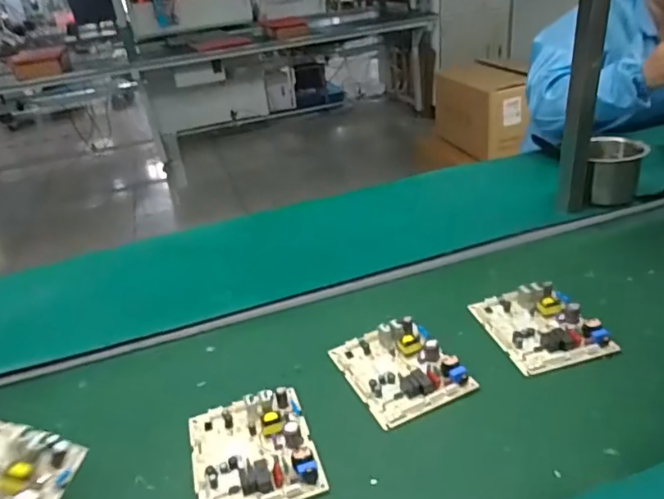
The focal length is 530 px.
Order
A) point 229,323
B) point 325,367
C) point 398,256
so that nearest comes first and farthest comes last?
1. point 325,367
2. point 229,323
3. point 398,256

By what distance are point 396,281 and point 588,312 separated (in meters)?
0.26

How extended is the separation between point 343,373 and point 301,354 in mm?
66

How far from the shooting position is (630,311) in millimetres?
679

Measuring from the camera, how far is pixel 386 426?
55.0 cm

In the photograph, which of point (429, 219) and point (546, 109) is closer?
point (429, 219)

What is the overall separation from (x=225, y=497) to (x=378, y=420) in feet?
0.55

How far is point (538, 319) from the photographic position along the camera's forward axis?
671mm

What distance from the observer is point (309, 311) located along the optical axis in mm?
743

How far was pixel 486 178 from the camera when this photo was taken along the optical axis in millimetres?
1140

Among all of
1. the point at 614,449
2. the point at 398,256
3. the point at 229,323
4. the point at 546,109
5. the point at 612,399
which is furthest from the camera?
the point at 546,109

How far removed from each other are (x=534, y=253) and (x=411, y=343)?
0.30m

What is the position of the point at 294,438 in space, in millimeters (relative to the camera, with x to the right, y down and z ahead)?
(-38, 192, 539)

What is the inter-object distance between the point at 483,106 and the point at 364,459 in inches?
78.82

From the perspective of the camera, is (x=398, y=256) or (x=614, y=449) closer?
(x=614, y=449)

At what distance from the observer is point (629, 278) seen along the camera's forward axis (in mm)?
746

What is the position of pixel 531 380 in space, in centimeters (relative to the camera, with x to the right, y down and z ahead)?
(22.2, 14.5, 58.9)

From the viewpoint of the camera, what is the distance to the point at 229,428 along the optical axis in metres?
0.57

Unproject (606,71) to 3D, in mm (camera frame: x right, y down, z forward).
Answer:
(559, -362, 1080)

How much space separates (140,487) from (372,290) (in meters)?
0.39

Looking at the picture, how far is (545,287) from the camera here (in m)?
0.70

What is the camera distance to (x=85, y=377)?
0.68 meters

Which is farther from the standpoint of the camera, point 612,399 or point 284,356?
point 284,356
